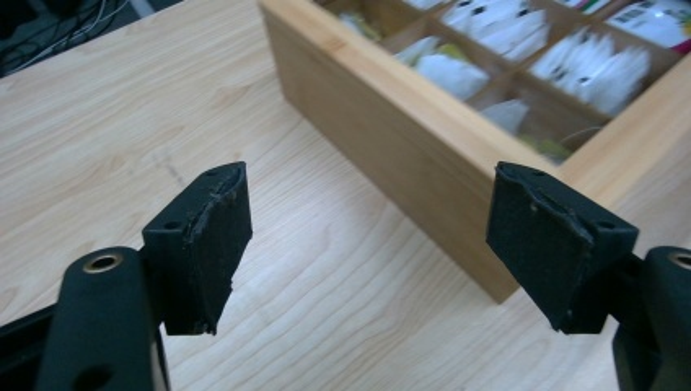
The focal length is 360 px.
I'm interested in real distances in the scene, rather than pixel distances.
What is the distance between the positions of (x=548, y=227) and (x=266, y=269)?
175mm

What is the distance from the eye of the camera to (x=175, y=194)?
257mm

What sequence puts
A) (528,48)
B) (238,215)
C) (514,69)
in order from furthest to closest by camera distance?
(528,48)
(514,69)
(238,215)

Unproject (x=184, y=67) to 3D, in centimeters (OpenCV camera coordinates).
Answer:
(-15.3, -12.3, 33.6)

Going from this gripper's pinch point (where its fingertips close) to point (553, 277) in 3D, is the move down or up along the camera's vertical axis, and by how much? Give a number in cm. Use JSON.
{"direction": "down", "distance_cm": 2.3}

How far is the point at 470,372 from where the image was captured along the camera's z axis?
18.4cm

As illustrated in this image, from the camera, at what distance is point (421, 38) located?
0.23 metres

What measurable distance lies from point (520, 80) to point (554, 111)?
0.03 metres

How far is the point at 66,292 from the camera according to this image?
60mm

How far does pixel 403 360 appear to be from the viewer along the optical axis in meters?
0.19

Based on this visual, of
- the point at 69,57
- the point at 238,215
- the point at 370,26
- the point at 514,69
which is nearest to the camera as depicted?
the point at 238,215

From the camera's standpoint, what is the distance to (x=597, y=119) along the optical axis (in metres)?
0.18

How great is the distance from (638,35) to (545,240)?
202 millimetres

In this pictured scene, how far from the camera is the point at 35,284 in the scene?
0.743 ft

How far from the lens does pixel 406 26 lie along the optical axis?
222mm

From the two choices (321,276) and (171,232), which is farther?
(321,276)

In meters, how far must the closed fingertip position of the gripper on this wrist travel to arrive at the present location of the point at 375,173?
0.13

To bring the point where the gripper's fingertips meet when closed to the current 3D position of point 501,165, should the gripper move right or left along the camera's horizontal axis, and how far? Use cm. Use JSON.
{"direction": "right", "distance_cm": 4.0}

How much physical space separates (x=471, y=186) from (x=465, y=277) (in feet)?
0.24

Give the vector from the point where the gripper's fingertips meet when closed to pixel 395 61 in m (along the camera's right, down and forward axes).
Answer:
(0.021, -0.067, 0.079)

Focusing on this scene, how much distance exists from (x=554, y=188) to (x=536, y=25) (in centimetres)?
19.0

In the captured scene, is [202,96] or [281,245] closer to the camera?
[281,245]

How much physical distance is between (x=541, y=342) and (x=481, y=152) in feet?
0.38

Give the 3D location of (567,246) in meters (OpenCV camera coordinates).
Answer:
(0.047, 0.011, 0.074)

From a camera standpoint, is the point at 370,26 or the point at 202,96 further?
the point at 202,96

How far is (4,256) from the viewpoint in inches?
9.40

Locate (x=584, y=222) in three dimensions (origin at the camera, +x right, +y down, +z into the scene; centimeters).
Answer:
(4.9, 0.5, 7.2)
